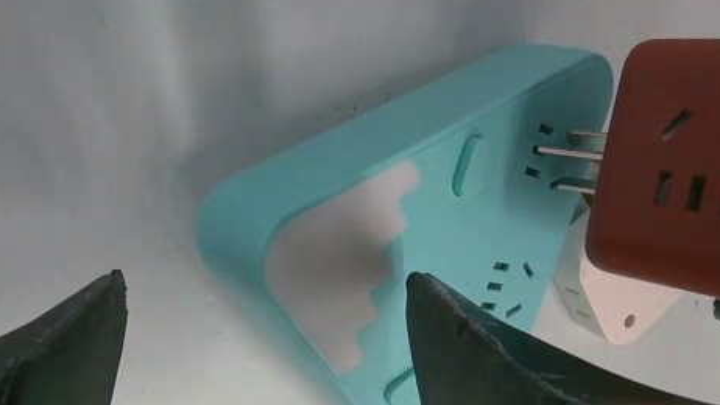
**Does the white power strip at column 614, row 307 fail to be nearer the lens than the pale teal adapter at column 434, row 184?**
yes

**Should I tell a person facing the camera to turn to their left from the pale teal adapter to find the white power strip?**
yes

**Would rotating the camera to the left push the white power strip further from the centre of view?**
yes

**Suppose a depth-based mist overlay is applied to the picture. Which of the pale teal adapter or the white power strip would be hidden less by the mist?**
the pale teal adapter

